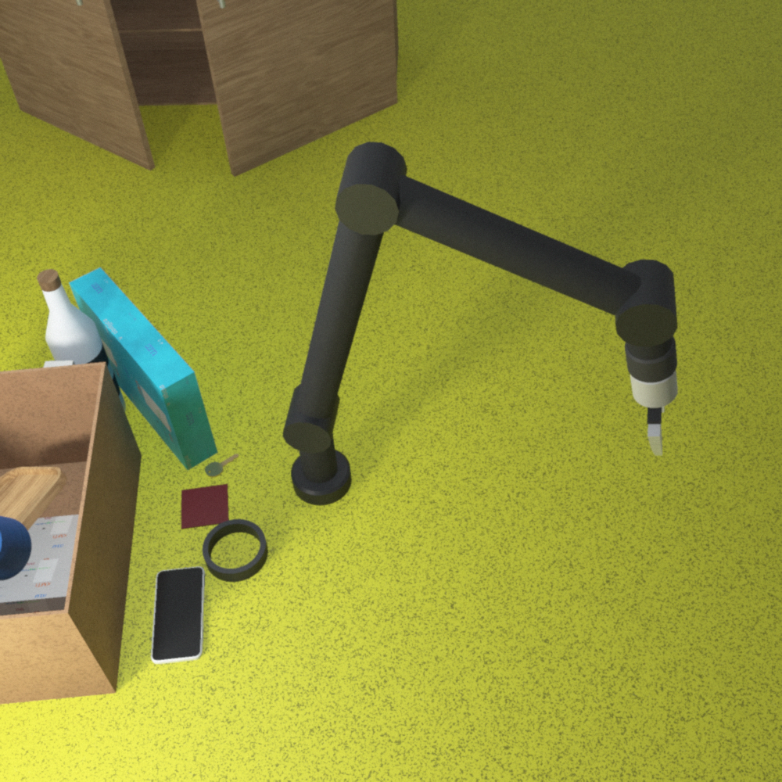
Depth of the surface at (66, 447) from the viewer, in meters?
1.53
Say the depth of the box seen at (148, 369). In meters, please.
1.43
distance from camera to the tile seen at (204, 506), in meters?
1.50
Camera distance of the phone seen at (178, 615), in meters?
1.37
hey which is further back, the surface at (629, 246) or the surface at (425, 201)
surface at (629, 246)
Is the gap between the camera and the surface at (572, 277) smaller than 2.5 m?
Yes.
